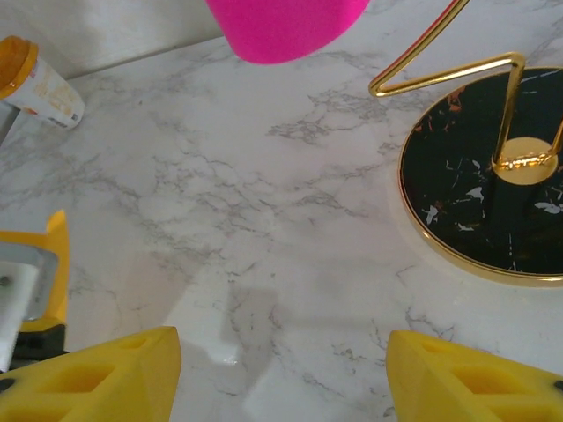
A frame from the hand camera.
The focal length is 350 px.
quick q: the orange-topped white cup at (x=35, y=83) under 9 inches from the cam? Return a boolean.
False
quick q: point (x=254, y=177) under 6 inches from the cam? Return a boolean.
False
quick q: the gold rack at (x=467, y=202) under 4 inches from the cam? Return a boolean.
False
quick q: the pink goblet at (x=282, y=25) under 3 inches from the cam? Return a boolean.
False
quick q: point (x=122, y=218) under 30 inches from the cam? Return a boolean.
True
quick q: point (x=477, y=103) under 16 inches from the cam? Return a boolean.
True
